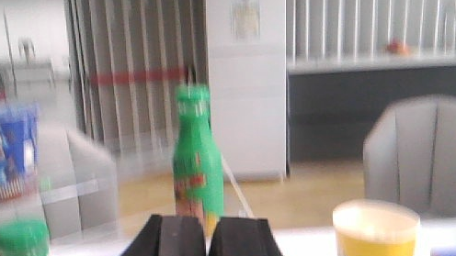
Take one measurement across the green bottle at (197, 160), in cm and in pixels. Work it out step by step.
Physical size ≈ 6.2 cm
Edges: (173, 160), (221, 160)
Apparent size = 221 − 173 = 48 px
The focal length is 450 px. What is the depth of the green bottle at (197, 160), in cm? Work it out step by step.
Depth = focal length × physical size / apparent size = 450 × 6.2 / 48 = 58.1 cm
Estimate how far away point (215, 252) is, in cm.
9.8
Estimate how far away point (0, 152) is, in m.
0.488
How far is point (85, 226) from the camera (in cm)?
172.0
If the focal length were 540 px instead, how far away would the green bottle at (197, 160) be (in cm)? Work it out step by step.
Depth = focal length × physical size / apparent size = 540 × 6.2 / 48 = 69.8 cm
